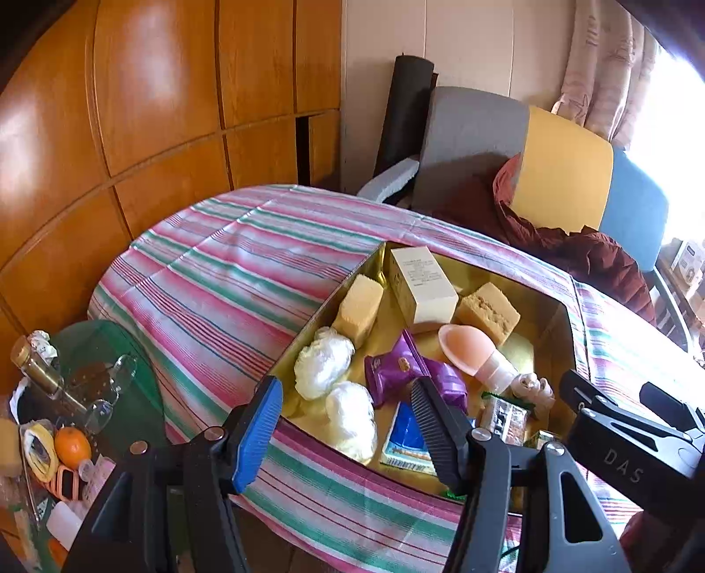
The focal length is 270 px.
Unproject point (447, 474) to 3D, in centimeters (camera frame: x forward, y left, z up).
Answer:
(6.7, -3.1, -5.1)

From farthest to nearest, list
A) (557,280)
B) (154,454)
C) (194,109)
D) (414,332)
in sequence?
(194,109)
(557,280)
(414,332)
(154,454)

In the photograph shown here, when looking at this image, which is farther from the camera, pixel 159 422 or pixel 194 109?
pixel 194 109

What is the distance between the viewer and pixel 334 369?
0.786 feet

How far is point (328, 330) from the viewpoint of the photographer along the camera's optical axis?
0.270m

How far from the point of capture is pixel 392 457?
0.620 ft

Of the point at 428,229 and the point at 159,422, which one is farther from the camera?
the point at 428,229

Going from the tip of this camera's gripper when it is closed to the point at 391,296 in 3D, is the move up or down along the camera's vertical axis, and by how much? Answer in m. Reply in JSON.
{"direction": "up", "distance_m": 0.049}

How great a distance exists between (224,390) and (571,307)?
1.706 feet

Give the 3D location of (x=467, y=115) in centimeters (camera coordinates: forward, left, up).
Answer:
(73.5, -44.4, 70.6)

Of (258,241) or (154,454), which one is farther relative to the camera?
(258,241)

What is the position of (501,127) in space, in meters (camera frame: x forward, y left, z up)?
(0.692, -0.558, 0.647)

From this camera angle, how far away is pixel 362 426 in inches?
7.96

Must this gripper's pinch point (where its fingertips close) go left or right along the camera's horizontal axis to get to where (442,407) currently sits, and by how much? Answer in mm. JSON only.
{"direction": "right", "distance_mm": 35}

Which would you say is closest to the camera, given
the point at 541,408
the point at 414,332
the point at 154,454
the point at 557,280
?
the point at 154,454

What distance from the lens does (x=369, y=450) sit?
0.198 m

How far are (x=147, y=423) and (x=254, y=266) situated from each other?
27.8 centimetres

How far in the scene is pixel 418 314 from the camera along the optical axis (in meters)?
0.282

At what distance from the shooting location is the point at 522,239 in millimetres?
603

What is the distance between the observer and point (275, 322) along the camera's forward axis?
1.061 ft

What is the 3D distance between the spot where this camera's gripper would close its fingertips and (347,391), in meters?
0.092

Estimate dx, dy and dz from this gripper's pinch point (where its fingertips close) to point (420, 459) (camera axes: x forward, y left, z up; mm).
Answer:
(53, -59, -85)

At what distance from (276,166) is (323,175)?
1.059 ft

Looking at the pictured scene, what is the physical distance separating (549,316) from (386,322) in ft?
0.760

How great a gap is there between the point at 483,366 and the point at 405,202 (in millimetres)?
948

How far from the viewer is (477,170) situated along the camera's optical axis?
0.811m

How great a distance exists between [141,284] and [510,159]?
1045 millimetres
